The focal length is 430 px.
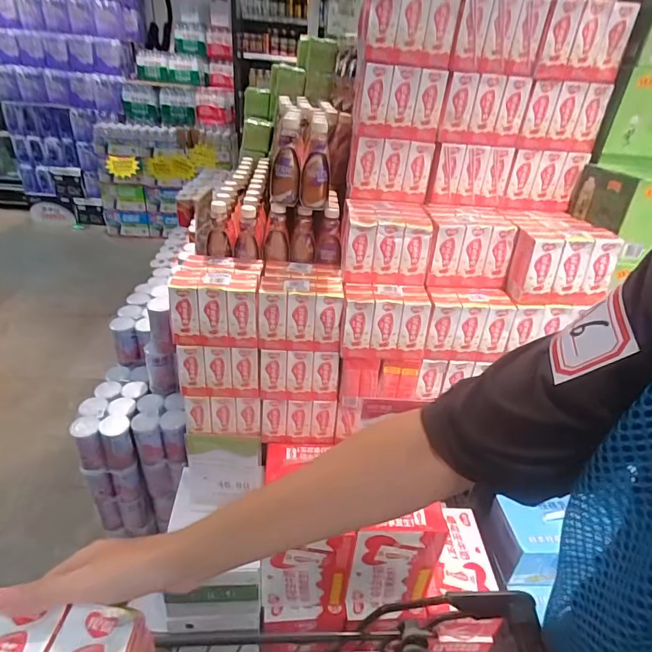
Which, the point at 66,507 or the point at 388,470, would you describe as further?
the point at 66,507

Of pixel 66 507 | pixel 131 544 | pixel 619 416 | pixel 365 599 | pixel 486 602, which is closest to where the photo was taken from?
pixel 619 416

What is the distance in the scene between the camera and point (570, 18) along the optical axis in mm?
801

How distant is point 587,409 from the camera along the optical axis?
0.886 feet

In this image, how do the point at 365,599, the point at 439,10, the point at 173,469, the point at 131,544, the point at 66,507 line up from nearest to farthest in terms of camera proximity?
the point at 131,544, the point at 439,10, the point at 365,599, the point at 173,469, the point at 66,507

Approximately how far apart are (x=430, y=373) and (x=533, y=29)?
690mm

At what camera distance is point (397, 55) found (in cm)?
81.4

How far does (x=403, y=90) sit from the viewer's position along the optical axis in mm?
856

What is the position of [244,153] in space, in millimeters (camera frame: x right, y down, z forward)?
(-265, -561, 1412)

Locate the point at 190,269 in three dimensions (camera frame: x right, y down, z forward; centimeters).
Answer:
(-28.0, -11.7, 89.8)

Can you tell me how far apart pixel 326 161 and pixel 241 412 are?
58.1cm

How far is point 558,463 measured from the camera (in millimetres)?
306

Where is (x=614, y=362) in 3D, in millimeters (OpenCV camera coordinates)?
(165, 21, 248)

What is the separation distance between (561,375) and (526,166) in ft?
2.738

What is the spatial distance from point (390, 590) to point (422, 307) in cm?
64.9

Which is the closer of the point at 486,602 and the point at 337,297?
the point at 486,602

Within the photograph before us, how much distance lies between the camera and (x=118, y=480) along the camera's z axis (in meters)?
1.098

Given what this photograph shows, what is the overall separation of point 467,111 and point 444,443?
777mm

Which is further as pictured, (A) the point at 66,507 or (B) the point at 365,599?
(A) the point at 66,507

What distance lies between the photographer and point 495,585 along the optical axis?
41.52 inches

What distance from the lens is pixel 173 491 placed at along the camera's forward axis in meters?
1.194

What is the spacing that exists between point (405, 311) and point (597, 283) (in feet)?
1.224

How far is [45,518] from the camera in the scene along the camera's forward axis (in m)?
1.476
